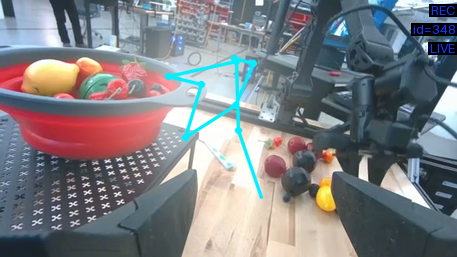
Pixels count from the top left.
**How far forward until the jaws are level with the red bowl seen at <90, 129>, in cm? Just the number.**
9.8

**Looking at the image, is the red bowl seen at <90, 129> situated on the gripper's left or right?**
left

